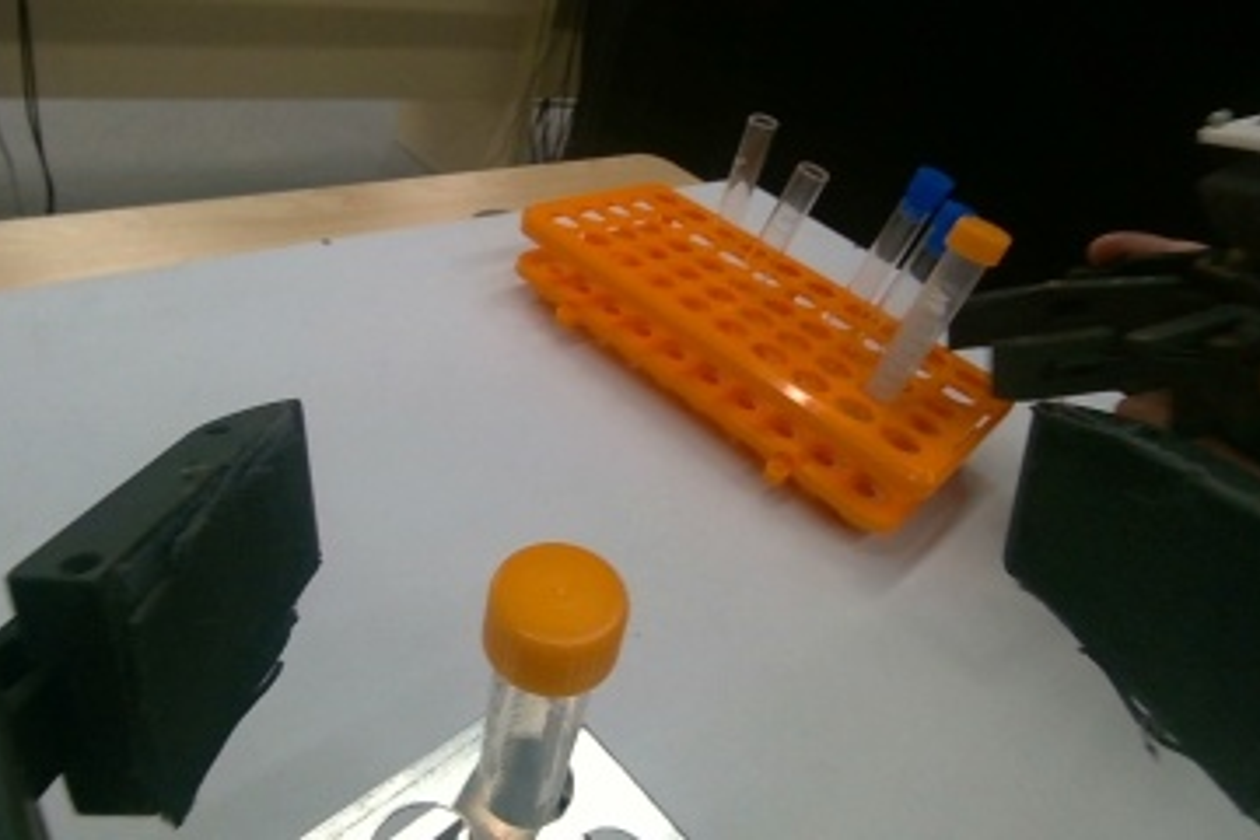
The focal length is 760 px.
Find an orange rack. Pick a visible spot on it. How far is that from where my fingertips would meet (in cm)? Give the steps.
Where the fingertips would meet: at (648, 433), depth ≈ 11.2 cm
Orange rack: at (736, 327), depth ≈ 36.0 cm
Ahead = object depth - fingertip depth = 36.0 - 11.2 = 24.8 cm
Right of the fingertips ≈ 6.4 cm
Down from the fingertips ≈ -4.6 cm
Distance = √(ahead² + right² + down²) = √(24.8² + 6.4² + (-4.6)²) = 26.0 cm
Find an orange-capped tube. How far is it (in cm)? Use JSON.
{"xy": [558, 593], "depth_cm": 11.0}
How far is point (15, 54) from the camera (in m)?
1.211
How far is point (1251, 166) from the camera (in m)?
0.276
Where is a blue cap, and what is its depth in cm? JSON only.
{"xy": [929, 190], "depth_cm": 33.1}
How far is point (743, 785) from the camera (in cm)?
23.3
